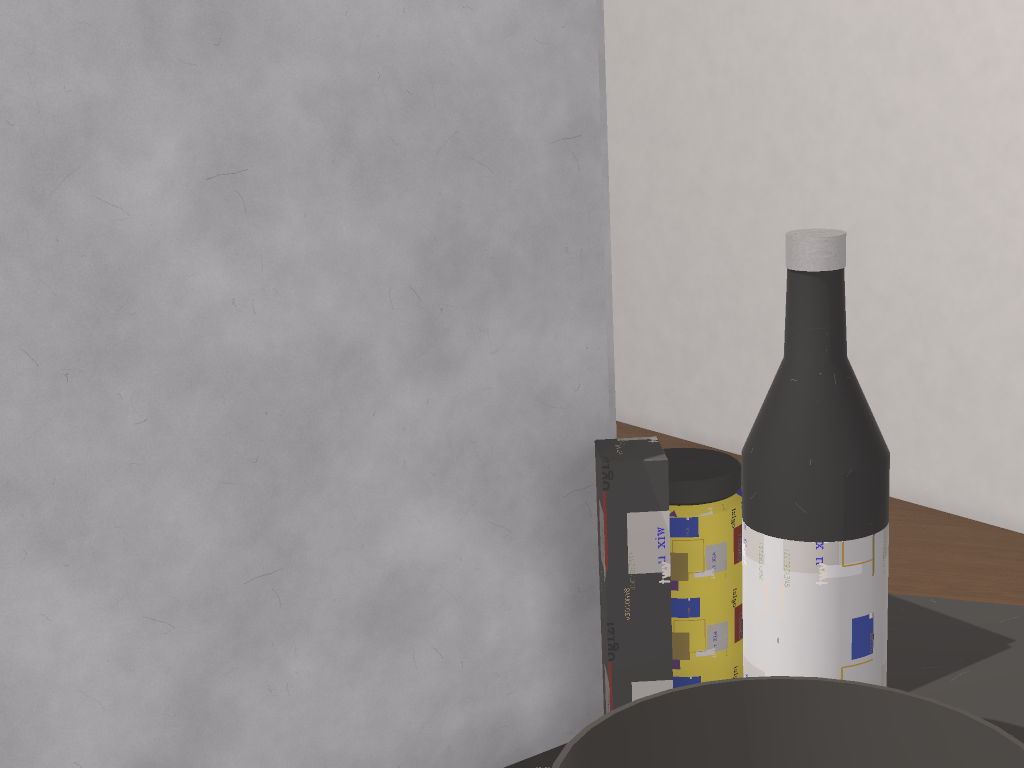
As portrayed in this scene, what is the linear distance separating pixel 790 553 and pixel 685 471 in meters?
0.14

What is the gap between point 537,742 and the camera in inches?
33.56

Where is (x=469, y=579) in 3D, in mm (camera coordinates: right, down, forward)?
(-23, 106, 804)

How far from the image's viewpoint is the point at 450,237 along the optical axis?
759 millimetres

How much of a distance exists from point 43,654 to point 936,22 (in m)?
3.11

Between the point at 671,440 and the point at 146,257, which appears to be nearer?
the point at 146,257

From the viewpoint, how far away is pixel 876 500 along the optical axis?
74.9cm

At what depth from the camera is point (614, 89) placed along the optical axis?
430.4 cm

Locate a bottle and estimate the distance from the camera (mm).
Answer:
(815, 493), 738 mm

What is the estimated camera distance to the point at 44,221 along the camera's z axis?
637 millimetres

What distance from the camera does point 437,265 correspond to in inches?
29.82

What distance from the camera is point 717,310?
412.8 cm

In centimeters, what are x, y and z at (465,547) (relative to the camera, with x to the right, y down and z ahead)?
(-2.5, 8.8, 79.9)

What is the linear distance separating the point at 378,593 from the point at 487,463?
0.299 ft

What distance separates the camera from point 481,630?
81.5cm

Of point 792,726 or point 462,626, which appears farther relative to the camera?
point 462,626

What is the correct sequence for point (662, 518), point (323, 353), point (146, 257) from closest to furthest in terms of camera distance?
point (146, 257) < point (323, 353) < point (662, 518)

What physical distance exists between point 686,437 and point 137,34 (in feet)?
12.32
